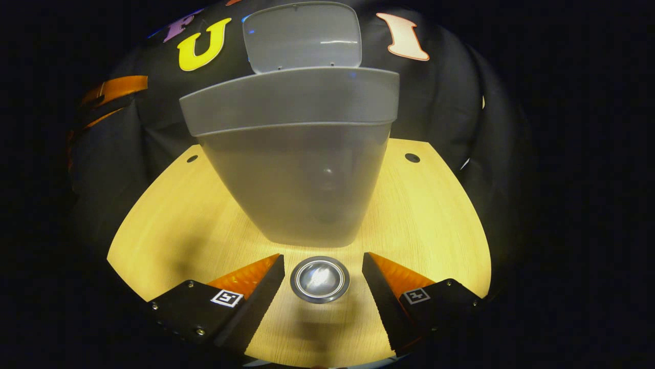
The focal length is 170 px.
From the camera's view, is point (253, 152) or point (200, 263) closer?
point (253, 152)

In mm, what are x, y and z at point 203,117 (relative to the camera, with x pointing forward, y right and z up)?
(79, -85, 56)

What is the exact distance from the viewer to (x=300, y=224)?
0.602 ft

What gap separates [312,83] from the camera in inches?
2.69

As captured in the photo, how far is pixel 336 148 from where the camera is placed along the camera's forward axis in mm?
102

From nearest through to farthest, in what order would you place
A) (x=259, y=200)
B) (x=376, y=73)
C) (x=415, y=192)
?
(x=376, y=73), (x=259, y=200), (x=415, y=192)

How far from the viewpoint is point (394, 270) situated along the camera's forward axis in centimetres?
10.5

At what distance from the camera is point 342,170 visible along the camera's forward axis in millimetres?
117

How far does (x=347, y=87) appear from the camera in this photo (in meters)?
0.070

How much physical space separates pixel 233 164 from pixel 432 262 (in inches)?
11.98

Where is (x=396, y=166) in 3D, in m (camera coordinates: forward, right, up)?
(0.409, 0.190, 0.066)

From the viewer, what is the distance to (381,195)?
32.3cm

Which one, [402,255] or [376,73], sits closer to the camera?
[376,73]

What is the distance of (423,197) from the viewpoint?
320mm

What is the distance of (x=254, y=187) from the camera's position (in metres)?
0.135

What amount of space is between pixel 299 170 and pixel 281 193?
1.41 inches

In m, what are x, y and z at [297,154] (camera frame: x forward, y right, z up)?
(0.105, -0.019, 0.026)

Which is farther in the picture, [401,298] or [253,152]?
[253,152]

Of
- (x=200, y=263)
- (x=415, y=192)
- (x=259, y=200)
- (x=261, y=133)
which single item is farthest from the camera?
(x=415, y=192)

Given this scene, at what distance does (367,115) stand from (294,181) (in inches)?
3.03

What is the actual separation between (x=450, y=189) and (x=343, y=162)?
1.292 ft

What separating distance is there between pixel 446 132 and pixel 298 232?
2.196ft

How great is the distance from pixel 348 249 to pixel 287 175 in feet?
0.583
